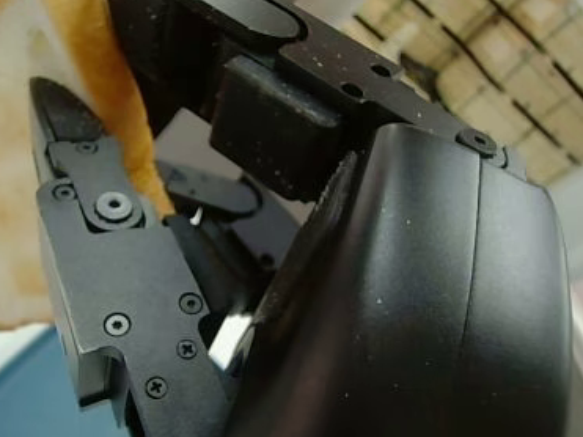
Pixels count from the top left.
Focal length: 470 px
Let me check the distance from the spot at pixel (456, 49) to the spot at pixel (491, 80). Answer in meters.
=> 0.312 meters
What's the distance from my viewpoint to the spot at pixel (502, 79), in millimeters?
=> 3312 millimeters
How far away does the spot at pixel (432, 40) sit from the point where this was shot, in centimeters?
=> 329.7 centimeters
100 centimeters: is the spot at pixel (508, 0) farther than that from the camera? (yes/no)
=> yes
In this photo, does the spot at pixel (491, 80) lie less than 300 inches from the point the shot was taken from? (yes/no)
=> yes
